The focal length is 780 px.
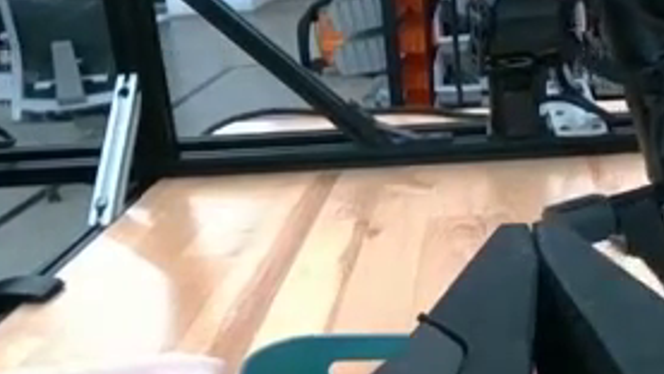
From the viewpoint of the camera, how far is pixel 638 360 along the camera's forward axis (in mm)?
64

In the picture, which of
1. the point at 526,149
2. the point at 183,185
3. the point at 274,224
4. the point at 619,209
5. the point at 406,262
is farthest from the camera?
the point at 183,185

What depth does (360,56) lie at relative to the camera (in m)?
2.87

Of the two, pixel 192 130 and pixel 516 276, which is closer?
pixel 516 276

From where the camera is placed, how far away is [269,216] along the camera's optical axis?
684 mm

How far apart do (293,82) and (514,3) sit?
22.6 centimetres

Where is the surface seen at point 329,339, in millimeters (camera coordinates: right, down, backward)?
(1, 70, -371)

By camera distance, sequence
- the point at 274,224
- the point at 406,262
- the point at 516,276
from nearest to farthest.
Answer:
the point at 516,276 < the point at 406,262 < the point at 274,224

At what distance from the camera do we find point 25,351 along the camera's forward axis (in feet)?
1.72

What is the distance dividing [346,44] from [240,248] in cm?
233.6

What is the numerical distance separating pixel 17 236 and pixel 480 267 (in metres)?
3.19

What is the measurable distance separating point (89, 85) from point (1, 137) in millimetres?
2528

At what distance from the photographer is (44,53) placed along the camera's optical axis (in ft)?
11.35

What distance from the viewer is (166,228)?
68.5 centimetres

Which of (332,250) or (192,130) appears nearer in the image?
(332,250)

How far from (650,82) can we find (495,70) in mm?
339

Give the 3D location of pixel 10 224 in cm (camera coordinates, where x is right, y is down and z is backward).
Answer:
(-120.2, 13.1, -319.8)

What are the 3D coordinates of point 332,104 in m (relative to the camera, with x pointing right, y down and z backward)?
(0.003, -0.081, -0.762)

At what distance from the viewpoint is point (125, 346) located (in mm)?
511

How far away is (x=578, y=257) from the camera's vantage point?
89mm

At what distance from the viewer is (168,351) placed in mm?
500

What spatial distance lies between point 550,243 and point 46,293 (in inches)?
21.56
